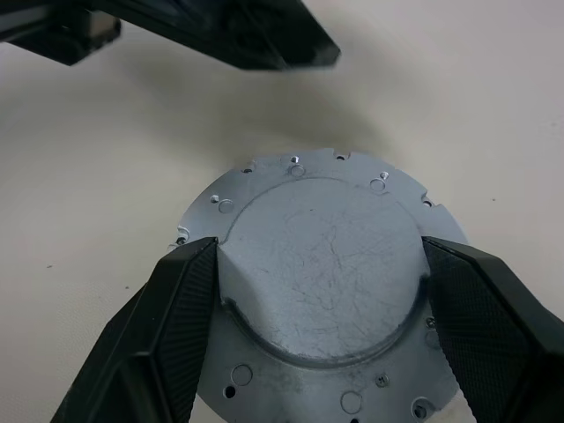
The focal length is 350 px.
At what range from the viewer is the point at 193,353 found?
7.5 cm

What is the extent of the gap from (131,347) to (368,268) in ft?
0.198

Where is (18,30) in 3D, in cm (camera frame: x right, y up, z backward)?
(-7.5, 5.2, -9.9)

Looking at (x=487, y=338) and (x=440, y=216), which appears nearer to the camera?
(x=487, y=338)

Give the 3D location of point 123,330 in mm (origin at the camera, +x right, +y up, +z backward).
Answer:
(-28, -22, -62)

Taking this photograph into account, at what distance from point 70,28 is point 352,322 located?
4.80 inches

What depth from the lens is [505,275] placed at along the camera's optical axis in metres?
0.071

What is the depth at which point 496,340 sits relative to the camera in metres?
0.065

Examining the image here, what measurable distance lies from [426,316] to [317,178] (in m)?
0.050

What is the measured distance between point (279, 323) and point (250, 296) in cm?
1.0

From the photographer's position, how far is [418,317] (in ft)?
0.294

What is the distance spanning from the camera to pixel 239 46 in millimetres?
103

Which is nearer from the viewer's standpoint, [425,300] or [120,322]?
[120,322]

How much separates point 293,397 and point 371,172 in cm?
7.1

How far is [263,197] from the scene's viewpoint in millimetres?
103

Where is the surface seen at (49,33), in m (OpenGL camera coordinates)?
(-0.072, 0.056, -0.108)

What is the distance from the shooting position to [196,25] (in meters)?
0.095

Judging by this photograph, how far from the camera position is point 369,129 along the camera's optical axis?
0.534ft

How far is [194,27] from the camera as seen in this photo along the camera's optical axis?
0.314 feet

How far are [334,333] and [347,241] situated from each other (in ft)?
0.083

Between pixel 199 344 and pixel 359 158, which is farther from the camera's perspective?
pixel 359 158
